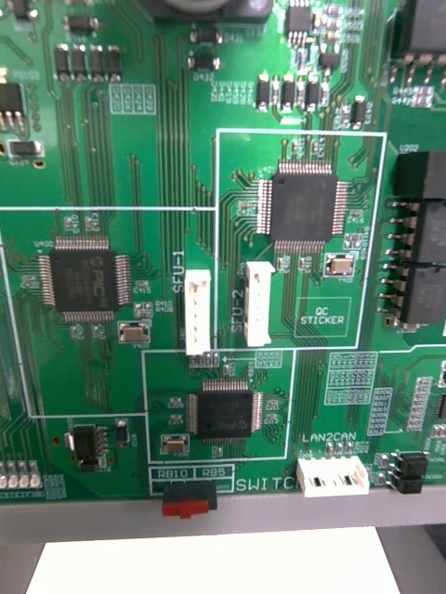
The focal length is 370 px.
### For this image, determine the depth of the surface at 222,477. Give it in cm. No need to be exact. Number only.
7

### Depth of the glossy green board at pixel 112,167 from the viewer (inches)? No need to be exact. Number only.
2

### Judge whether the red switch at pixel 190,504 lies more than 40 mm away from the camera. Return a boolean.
True

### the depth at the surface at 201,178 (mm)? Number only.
54

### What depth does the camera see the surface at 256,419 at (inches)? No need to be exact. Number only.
3

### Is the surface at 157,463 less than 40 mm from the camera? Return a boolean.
False

